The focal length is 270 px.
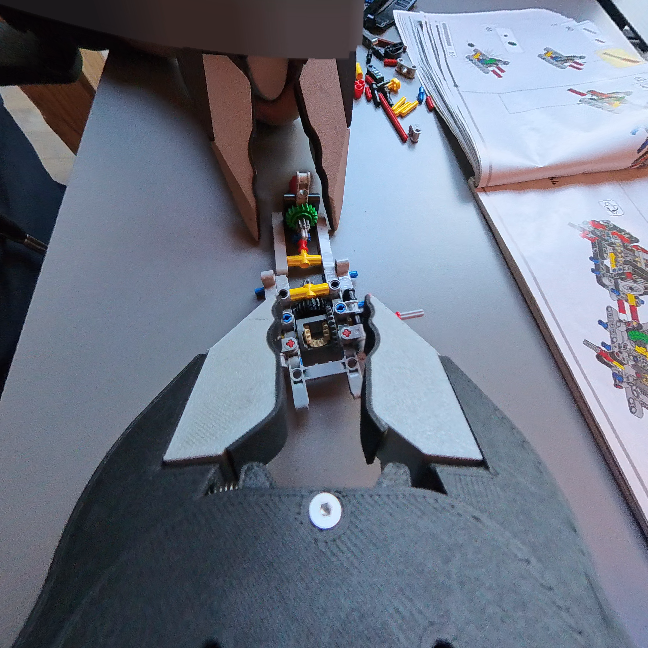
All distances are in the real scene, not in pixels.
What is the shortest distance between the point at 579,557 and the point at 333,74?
22.8 centimetres

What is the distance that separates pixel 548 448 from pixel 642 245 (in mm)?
181

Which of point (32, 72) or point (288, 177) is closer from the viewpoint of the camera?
point (288, 177)

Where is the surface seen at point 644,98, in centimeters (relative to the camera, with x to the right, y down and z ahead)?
(27.3, -19.2, 23.2)

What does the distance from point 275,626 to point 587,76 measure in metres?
0.448

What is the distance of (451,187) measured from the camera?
230 millimetres

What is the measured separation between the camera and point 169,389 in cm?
7.9

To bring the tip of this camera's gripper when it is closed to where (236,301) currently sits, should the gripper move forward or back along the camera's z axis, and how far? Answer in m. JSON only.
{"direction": "forward", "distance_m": 0.035}

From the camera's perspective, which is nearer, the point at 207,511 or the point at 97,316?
the point at 207,511

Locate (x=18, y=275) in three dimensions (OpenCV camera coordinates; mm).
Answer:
(-224, -36, 200)

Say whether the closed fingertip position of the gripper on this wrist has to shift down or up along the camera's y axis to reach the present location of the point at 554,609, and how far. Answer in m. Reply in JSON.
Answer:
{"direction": "down", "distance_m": 0.055}

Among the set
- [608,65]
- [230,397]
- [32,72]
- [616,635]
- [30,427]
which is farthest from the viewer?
[32,72]

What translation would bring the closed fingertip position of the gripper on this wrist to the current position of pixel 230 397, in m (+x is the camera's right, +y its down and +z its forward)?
(-0.026, 0.035, -0.076)

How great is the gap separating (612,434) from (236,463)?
0.216m

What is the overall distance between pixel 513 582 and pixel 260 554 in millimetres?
40

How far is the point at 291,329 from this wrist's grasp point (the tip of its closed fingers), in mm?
29

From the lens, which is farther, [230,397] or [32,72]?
[32,72]

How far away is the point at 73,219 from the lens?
0.207 meters

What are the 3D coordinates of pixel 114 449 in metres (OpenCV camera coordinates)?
(-0.049, 0.030, 0.064)

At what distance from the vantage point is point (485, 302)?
193mm

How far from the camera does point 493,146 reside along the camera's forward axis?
225mm

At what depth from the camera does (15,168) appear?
0.211 metres

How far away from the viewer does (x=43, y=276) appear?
18.9 cm

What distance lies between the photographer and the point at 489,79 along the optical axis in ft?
0.893

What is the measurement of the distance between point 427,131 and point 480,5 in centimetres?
24.3

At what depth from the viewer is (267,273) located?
17.6cm

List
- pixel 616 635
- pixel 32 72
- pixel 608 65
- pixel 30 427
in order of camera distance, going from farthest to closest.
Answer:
pixel 32 72
pixel 608 65
pixel 30 427
pixel 616 635
